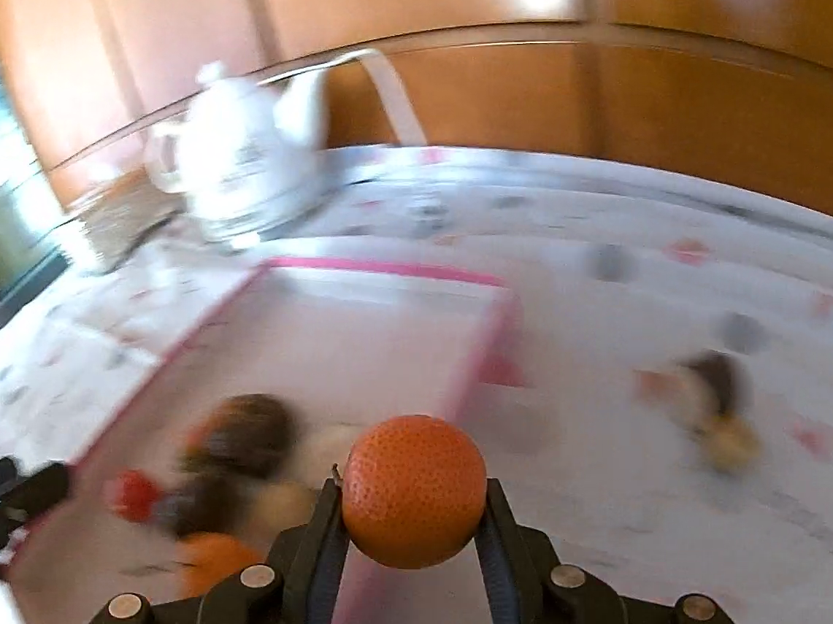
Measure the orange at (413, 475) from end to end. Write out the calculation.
Real size ≈ 3.7 cm
Edges: (413, 415), (413, 568)
Size in the image = 568 - 415 = 153 px
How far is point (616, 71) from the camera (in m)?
0.302
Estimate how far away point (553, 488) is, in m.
0.186
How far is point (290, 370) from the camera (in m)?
0.265
